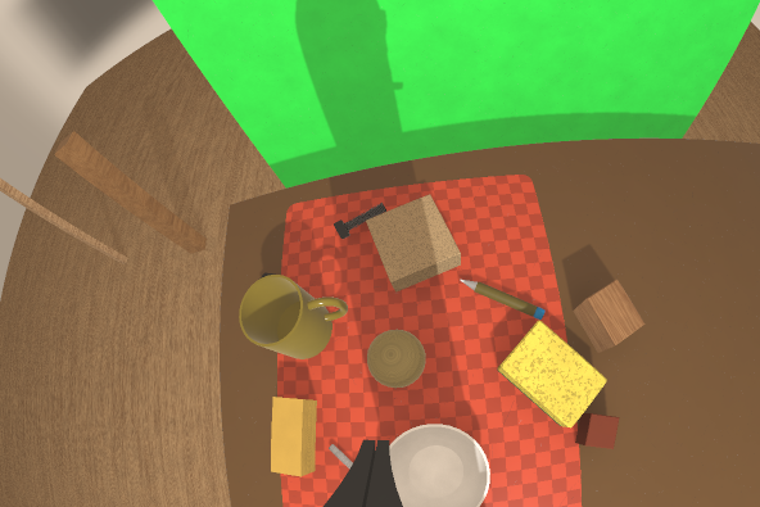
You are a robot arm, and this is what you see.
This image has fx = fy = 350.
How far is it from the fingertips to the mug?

398mm

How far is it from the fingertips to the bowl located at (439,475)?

324mm

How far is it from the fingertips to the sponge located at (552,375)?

313mm

